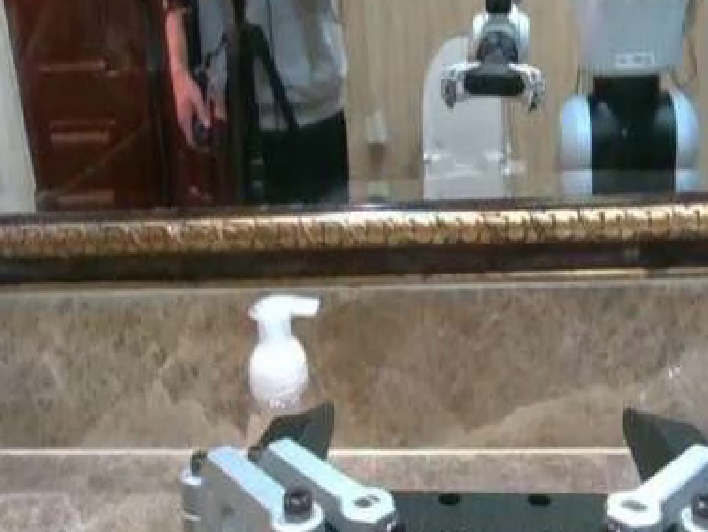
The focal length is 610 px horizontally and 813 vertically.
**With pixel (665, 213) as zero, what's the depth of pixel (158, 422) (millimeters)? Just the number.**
157

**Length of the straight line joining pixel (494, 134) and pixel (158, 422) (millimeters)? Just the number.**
1924

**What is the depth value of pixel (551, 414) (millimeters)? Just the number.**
521

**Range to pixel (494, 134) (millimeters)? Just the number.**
2320

